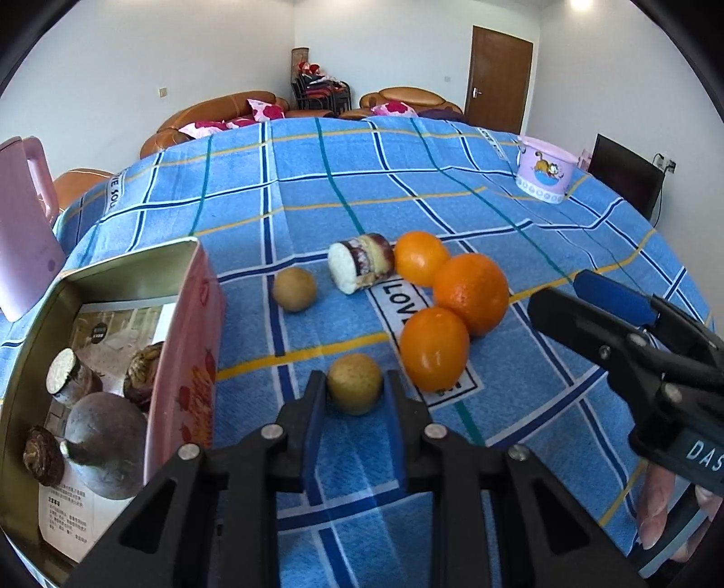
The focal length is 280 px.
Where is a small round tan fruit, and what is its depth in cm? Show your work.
Pixel: (355, 390)
Edges: (355, 353), (355, 415)
Size in the image = 415 - 353 = 62 px
Physical size ~ 2.7 cm
Depth = focal length * physical size / size in the image = 280 * 2.7 / 62 = 12.2 cm
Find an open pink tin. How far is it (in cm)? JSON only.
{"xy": [190, 362], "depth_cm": 10.5}
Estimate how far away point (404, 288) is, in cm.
18.1
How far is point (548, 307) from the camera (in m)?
0.088
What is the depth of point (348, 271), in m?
0.161
